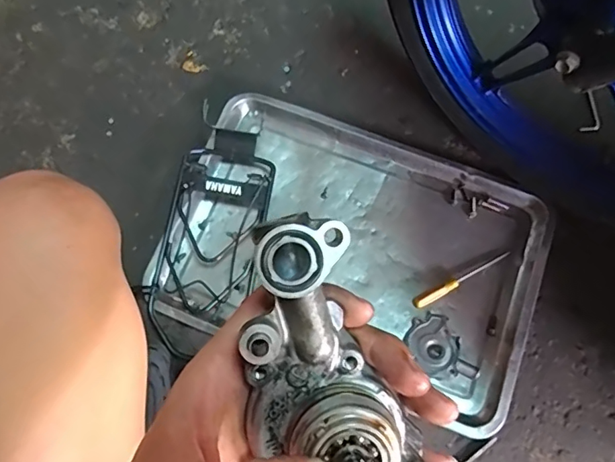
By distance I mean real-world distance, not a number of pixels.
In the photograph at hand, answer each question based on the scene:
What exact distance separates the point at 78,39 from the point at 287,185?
1.401 feet

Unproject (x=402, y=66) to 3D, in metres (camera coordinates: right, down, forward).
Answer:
(0.146, -0.253, 0.779)

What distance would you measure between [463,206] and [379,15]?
1.099 feet

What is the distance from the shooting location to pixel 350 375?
7.96 inches

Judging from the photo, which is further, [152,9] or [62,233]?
[152,9]

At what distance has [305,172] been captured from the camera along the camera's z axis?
0.739 metres

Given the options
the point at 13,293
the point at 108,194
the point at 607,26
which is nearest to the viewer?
the point at 13,293

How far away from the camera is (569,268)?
25.93 inches

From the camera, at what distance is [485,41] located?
84.4 cm

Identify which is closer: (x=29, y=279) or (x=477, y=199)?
(x=29, y=279)

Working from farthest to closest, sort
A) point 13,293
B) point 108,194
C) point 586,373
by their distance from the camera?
point 108,194 → point 586,373 → point 13,293

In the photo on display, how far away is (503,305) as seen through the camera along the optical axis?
0.673m

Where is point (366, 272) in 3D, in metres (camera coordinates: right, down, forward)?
(0.080, 0.057, 0.693)

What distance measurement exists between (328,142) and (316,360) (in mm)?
580

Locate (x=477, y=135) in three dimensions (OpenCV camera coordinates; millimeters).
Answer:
(245, -138, 732)

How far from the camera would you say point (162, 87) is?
792 millimetres

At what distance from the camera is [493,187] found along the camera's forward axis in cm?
71.0

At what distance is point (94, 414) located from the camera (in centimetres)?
31.1

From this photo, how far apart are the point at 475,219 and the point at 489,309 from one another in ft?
0.414

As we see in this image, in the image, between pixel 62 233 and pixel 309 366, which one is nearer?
pixel 309 366

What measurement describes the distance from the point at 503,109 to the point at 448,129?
0.087 metres

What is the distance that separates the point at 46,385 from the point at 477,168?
614mm

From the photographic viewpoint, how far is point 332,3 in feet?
2.711
